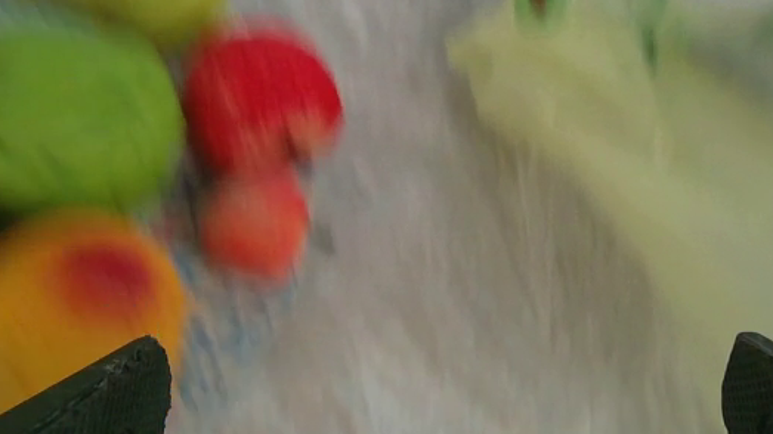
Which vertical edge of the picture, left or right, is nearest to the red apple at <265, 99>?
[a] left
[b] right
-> a
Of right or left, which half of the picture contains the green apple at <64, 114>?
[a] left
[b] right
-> a
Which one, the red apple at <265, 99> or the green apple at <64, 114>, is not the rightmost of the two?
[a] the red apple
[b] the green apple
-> b
